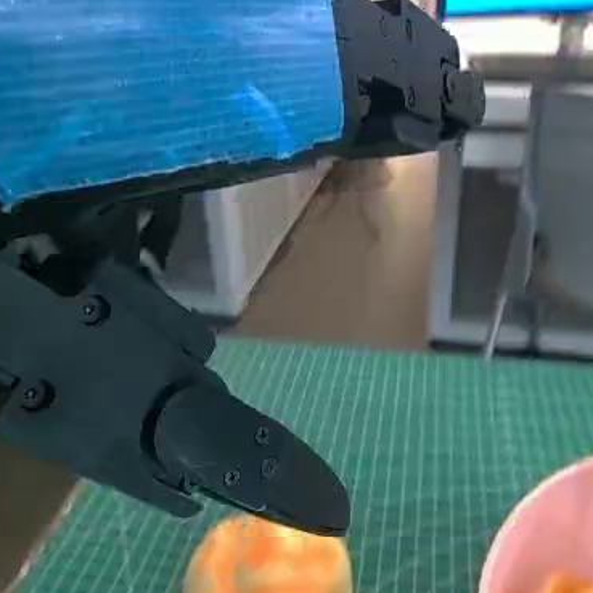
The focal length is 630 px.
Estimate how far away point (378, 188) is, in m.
2.692
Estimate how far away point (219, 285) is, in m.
1.827
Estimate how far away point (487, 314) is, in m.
1.585
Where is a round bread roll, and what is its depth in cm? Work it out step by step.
Pixel: (261, 579)
Opposite edges: (185, 576), (351, 576)
Apparent size = 351 - 185 = 166 px
True size ≈ 7.7 cm
Distance = focal length × true size / apparent size = 630 × 7.7 / 166 = 29.2 cm
